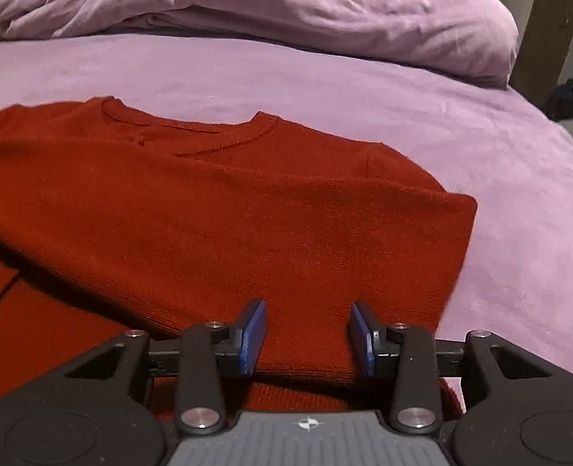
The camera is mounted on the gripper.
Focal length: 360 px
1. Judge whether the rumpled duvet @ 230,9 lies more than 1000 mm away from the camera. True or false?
False
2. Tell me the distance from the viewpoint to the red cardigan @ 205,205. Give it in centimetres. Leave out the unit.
20.5
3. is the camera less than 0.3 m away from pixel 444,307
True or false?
True
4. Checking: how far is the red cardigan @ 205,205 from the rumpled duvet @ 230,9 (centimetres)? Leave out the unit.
60.4
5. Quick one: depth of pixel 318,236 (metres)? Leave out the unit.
0.193
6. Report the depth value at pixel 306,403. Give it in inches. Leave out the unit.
4.5
